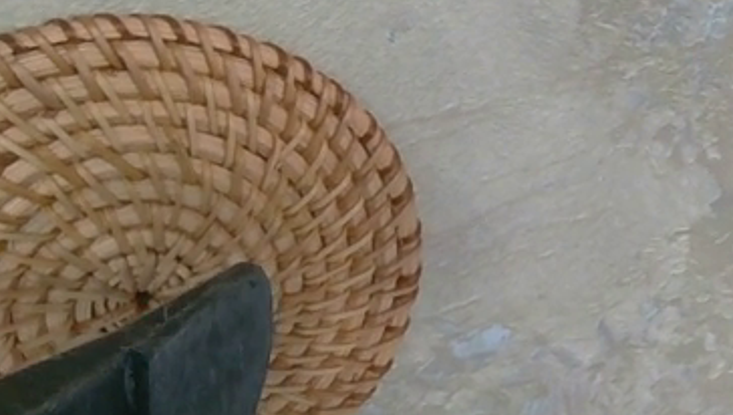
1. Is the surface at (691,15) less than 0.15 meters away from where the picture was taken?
Nope
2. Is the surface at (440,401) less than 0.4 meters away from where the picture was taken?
Yep
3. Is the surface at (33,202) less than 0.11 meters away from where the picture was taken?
Nope
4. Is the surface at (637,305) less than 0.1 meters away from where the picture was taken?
Nope
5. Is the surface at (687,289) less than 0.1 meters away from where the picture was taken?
Nope
